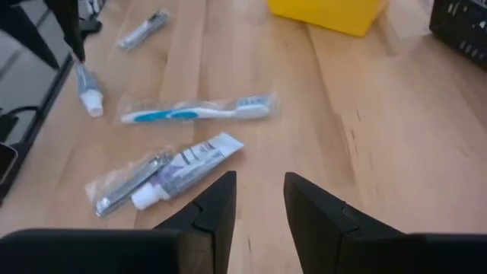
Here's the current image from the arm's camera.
(1) am I lined up on the wrapped toothbrush @ (198, 110) to within 2.3 cm
Options: No | Yes
Solution: No
(2) does the tool need to go right to center on the white tube @ (186, 164)
Options: No | Yes
Solution: No
(3) How much does the wrist need to advance for the fingertips to be even with the wrapped toothbrush @ (198, 110)?
Options: 31.6 cm | 141.9 cm | 66.9 cm | 14.9 cm
Solution: 14.9 cm
(4) How far ahead, along the approach direction, is the white tube @ (186, 164) from the gripper fingers?
Options: 9.3 cm | 14.9 cm
Solution: 9.3 cm
